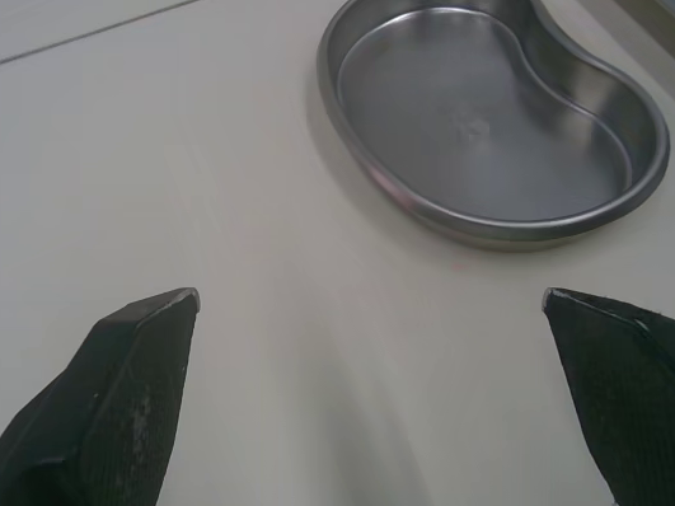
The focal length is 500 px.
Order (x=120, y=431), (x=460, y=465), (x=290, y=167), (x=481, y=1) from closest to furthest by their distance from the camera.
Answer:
(x=120, y=431) < (x=460, y=465) < (x=290, y=167) < (x=481, y=1)

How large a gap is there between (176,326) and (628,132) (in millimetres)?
201

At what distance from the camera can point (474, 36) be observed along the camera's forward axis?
0.27 m

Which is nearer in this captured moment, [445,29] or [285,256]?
[285,256]

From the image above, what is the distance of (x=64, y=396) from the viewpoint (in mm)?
61

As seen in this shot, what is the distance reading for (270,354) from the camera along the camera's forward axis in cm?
18.9

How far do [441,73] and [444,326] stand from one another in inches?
5.46

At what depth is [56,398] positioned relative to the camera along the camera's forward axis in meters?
0.06

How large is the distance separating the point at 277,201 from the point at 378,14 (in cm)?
12.6

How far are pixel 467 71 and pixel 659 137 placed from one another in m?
0.10

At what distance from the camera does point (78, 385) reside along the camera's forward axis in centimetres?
6.2

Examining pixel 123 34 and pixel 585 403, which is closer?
pixel 585 403

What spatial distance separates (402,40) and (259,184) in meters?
0.12

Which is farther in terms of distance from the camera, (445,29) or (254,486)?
(445,29)

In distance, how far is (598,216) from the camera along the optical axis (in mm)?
178

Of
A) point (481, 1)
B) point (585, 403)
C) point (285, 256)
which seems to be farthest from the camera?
point (481, 1)

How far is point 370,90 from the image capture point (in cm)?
25.5

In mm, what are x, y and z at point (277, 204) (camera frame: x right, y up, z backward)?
(-27, 22, -225)

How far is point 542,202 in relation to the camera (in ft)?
0.68

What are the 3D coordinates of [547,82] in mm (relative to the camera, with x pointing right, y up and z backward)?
(99, 81, -238)

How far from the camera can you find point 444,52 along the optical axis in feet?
0.86

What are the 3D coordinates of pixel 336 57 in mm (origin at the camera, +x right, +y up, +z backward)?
(-1, 101, -260)

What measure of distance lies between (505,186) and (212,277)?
13.0 cm
